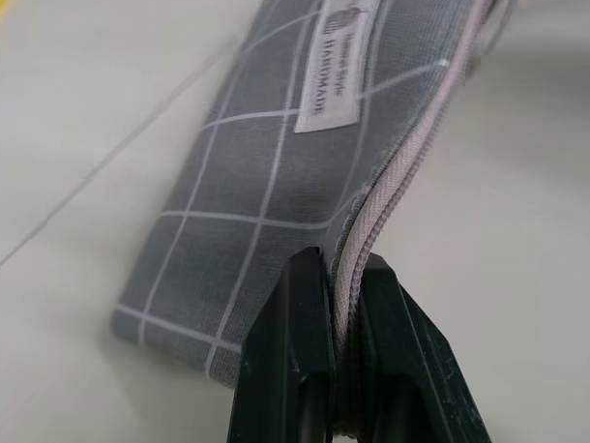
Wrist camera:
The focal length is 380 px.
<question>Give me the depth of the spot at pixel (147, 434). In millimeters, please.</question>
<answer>120</answer>
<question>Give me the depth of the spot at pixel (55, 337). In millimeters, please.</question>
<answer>150</answer>
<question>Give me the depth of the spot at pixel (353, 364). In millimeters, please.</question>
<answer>68</answer>
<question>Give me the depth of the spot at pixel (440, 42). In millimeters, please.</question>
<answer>90</answer>
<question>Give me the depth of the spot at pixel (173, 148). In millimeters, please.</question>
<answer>206</answer>
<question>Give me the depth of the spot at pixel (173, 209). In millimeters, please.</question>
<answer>170</answer>
